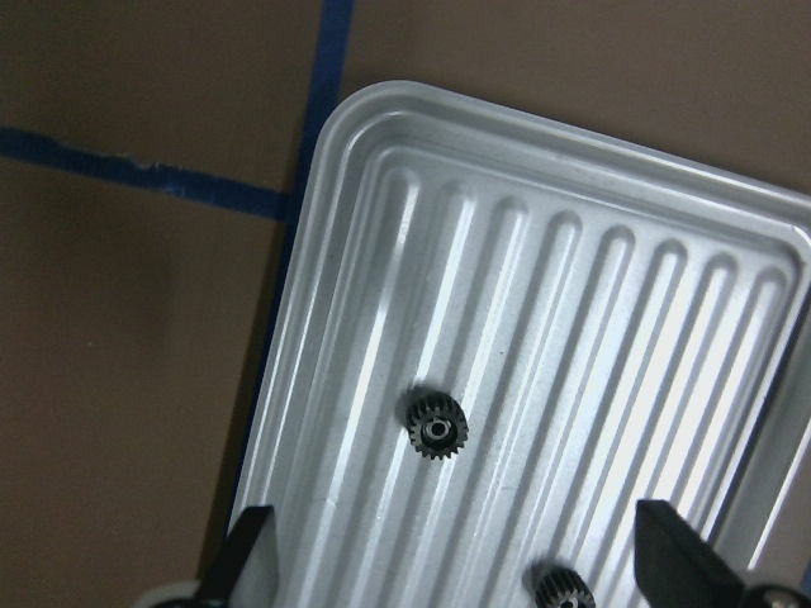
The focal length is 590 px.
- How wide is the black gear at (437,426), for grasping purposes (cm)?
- approx. 2.1 centimeters
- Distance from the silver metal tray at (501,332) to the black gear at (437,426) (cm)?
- approx. 4.0 centimeters
